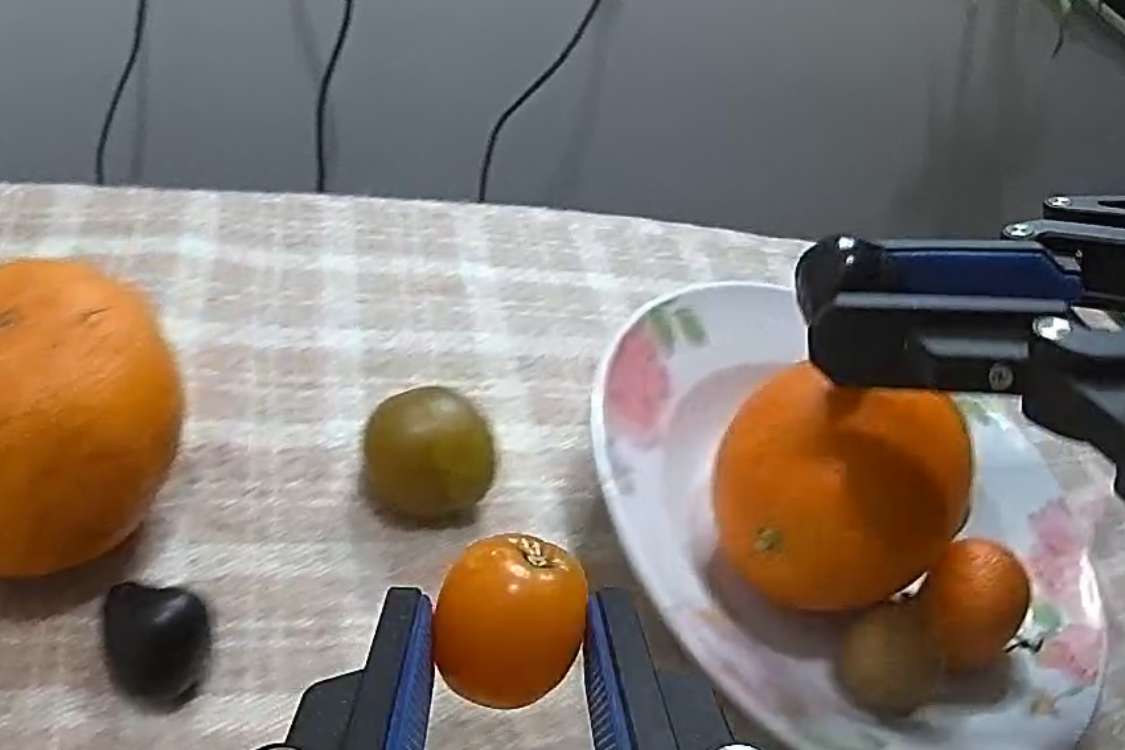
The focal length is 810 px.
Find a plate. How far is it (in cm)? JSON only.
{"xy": [690, 356], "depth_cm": 24.1}
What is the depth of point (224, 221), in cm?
26.4
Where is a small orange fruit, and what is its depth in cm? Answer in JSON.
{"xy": [29, 410], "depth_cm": 13.4}
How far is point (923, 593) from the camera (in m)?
0.20
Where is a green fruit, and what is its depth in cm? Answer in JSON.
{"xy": [426, 439], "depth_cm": 18.9}
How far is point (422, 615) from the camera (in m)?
0.11
